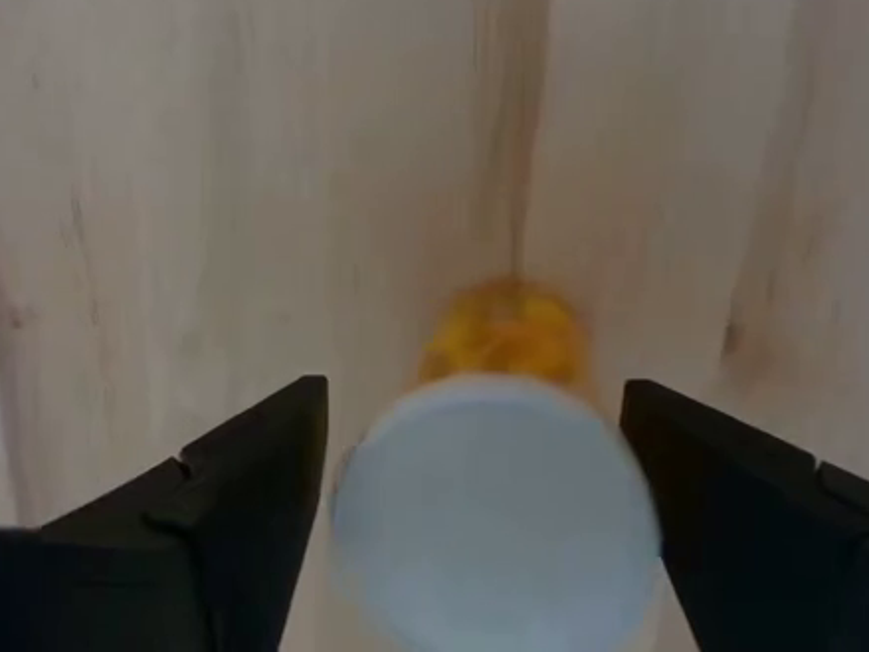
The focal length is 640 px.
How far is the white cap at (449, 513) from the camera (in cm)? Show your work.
Real span ≈ 4.0 cm
Edge pixels: (333, 513), (652, 513)
Span in the image = 652 - 333 = 319 px
Distance = focal length × real span / span in the image = 640 × 4.0 / 319 = 8.0 cm
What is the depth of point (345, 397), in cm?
13.8
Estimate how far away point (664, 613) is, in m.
0.144
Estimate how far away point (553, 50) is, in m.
0.113
